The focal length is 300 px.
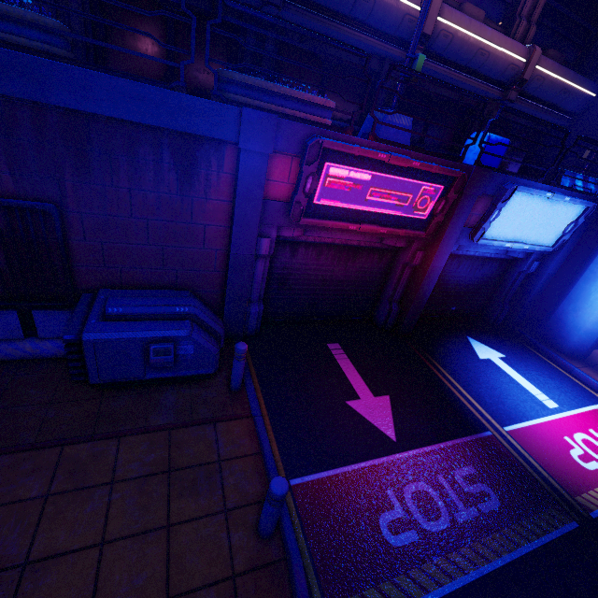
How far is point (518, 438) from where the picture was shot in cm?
652

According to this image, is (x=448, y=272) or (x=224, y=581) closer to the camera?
(x=224, y=581)

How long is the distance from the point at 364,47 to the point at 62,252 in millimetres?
10900

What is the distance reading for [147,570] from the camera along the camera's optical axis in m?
3.35

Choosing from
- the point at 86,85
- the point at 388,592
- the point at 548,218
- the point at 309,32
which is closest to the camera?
the point at 388,592

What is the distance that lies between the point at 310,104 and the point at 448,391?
7035mm

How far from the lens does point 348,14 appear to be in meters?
9.05

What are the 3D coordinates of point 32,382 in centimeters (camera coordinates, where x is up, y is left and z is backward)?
(-141, 449, -504)

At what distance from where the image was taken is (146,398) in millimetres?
5230

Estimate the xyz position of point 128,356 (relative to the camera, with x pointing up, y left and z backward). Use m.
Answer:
(-0.94, 2.79, -4.89)

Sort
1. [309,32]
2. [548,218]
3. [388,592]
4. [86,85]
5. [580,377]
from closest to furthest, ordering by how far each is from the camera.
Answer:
[388,592] < [86,85] < [309,32] < [548,218] < [580,377]

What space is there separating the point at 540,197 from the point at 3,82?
10651 millimetres

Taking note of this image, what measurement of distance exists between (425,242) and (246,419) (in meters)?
6.34

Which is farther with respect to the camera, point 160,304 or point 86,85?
point 160,304

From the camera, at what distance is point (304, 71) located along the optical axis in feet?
33.7

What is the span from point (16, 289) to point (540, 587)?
29.8 ft

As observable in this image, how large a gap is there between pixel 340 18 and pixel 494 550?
43.7ft

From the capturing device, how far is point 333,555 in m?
4.00

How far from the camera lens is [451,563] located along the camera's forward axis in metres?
4.20

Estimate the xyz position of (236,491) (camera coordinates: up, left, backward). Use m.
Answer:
(-2.73, 0.88, -4.25)

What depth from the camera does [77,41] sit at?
7.88 m

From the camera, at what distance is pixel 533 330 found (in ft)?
36.4

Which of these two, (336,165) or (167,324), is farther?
(336,165)
